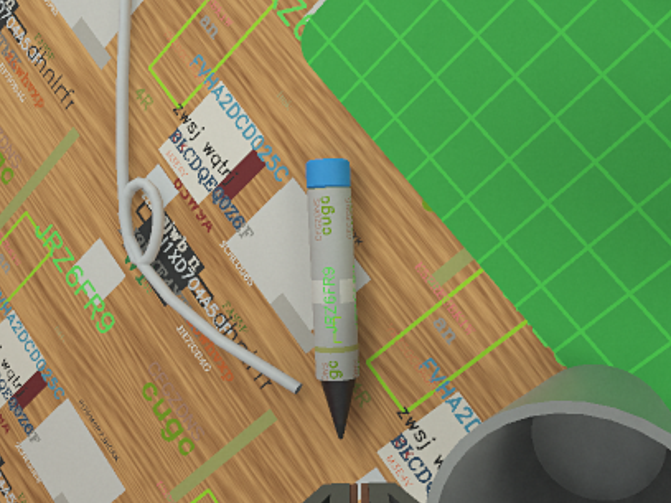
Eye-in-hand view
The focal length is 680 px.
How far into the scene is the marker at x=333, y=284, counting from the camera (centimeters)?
In camera coordinates, the marker at x=333, y=284 has a depth of 27.3 cm.
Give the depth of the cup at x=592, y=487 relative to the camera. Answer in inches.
From the lens, the cup at x=592, y=487 is about 9.7 in away.
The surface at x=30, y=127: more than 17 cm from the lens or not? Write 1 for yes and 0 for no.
1
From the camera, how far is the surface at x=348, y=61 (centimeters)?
Relative to the camera, the surface at x=348, y=61 sits at a depth of 28.3 cm.
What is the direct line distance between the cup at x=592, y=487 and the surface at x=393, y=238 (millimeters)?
The surface at x=393, y=238 lies at a distance from the cup at x=592, y=487 of about 122 mm.
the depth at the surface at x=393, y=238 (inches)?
The range from the camera to the surface at x=393, y=238 is 11.0 in.
